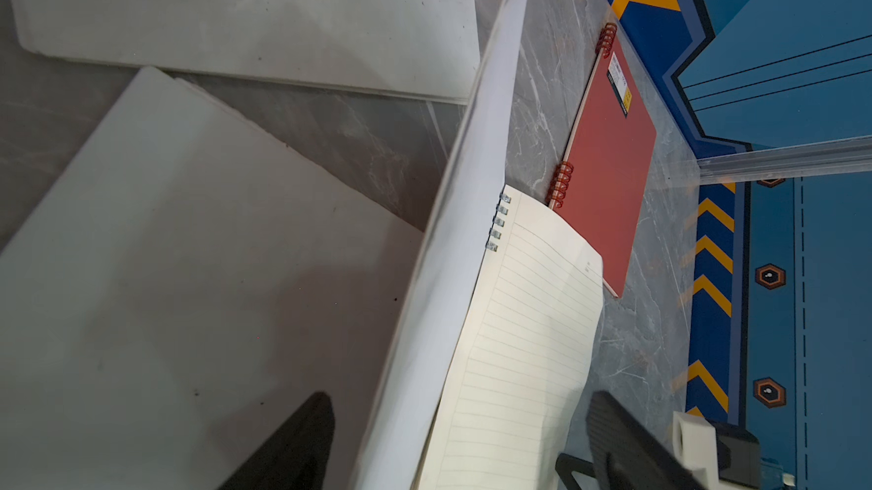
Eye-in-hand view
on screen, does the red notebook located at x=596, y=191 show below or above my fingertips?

above

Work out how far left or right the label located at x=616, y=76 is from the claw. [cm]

right by 19.4 cm

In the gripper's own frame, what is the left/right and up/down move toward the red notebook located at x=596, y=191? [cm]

right by 15.2 cm; down by 5.2 cm

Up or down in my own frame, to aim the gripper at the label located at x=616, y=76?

up

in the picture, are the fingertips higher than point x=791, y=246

no

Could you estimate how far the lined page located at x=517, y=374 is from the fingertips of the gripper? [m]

0.197 m

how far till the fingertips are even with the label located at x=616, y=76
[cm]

38.8 cm

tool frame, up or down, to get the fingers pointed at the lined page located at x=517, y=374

down

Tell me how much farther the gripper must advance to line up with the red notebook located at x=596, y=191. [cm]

28.7 cm

